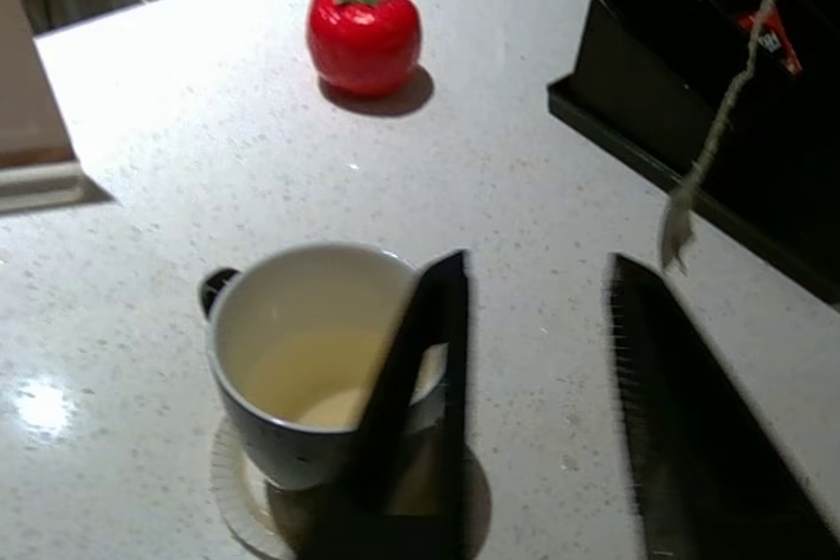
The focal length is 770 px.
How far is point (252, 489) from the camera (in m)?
0.349
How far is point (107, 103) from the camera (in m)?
0.497
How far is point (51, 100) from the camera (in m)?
0.416
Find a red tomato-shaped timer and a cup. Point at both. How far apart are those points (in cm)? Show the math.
Red tomato-shaped timer: pixel (364, 18), depth ≈ 48.5 cm
Cup: pixel (302, 314), depth ≈ 32.8 cm
Difference in the image plane ≈ 18.8 cm
Depth difference = 48.5 − 32.8 = 15.7 cm
Straight-line distance = √(difference in the image plane² + depth difference²) = √(18.8² + 15.7²) = 24.5 cm
